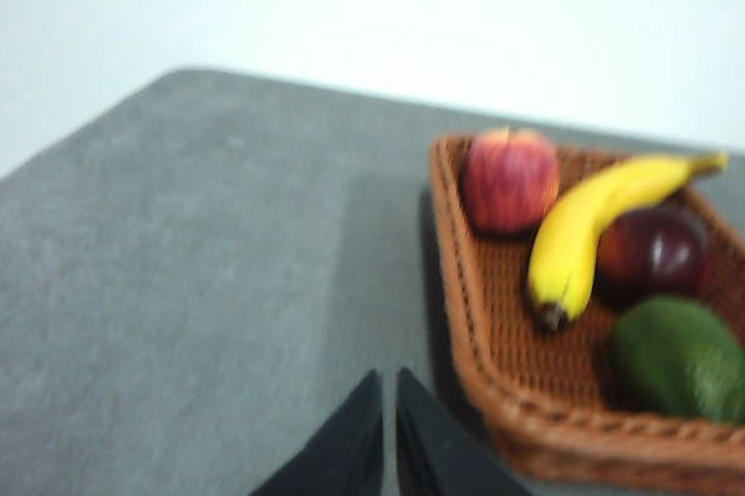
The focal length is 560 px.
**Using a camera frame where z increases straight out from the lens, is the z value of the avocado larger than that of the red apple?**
No

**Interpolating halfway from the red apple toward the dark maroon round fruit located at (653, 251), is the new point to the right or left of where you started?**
Right

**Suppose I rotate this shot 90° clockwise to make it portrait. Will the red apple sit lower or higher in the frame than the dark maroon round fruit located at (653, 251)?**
Higher

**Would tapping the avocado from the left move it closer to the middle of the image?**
No

